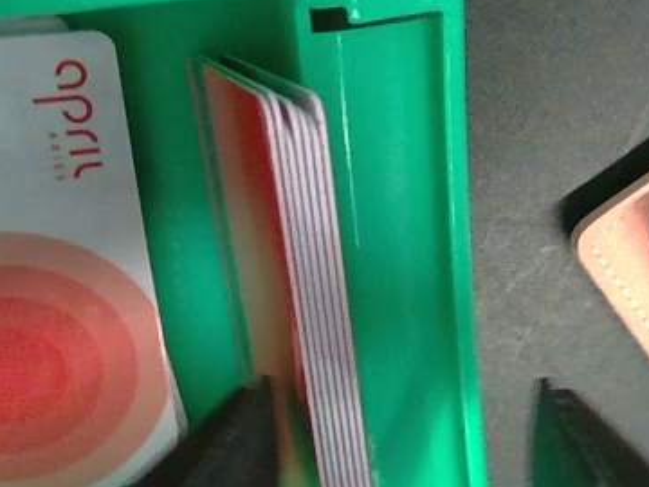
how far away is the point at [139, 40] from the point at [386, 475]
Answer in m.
Looks like 0.076 meters.
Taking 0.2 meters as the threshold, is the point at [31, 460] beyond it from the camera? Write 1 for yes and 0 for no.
0
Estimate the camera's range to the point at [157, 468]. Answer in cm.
7.2 centimeters or so.
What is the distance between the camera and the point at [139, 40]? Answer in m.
Its depth is about 0.113 meters.
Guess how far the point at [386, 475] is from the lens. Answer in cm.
About 10.1 centimeters from the camera.
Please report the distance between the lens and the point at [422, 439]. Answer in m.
It's 0.105 meters away.
